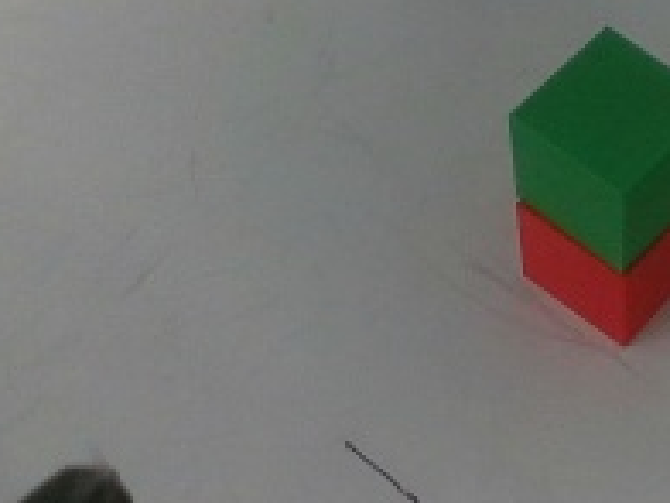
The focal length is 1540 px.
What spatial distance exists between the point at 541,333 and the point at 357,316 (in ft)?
0.224

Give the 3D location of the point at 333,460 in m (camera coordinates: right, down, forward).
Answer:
(0.000, 0.072, 0.546)

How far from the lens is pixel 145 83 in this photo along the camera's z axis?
0.640 m

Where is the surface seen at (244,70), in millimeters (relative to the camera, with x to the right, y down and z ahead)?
(-37, -74, 637)

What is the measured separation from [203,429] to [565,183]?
0.163m

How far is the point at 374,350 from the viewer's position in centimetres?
56.5

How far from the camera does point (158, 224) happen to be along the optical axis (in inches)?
23.84

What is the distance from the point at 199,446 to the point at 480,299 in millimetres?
112

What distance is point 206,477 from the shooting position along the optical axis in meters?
0.551

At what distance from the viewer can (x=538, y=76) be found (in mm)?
614

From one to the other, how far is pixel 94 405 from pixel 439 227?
0.140 meters

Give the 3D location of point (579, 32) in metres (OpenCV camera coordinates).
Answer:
(0.099, -0.089, 0.623)

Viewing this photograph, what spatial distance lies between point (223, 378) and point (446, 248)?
0.094m

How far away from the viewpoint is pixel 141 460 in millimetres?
558

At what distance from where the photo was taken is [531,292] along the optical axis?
567mm

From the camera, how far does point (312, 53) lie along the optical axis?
636 millimetres

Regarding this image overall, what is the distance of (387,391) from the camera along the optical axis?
55.5 centimetres

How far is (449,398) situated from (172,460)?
0.098 meters

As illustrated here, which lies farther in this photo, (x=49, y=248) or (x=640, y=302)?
(x=49, y=248)
